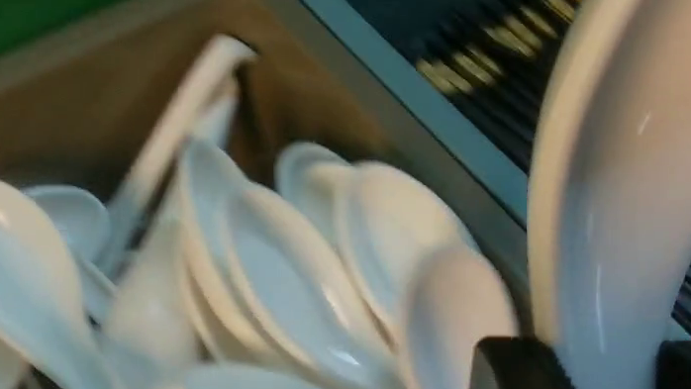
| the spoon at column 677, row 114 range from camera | 12.2cm |
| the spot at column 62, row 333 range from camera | 25.5cm |
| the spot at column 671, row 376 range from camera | 11.0cm |
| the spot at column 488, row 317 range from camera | 25.9cm |
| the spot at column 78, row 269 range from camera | 26.7cm |
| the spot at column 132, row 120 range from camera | 33.1cm |
